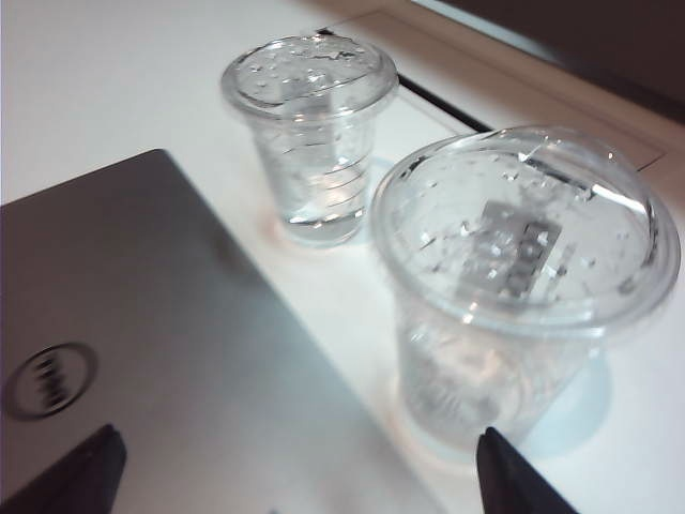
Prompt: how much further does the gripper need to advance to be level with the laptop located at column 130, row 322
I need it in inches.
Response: 5.6 in

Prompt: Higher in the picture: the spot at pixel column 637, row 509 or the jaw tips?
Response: the jaw tips

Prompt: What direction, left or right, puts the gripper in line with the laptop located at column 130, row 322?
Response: left

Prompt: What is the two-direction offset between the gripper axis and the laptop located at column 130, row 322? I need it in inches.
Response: 4.4 in left, 3.4 in down

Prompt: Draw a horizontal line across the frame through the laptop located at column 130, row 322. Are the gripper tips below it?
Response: yes

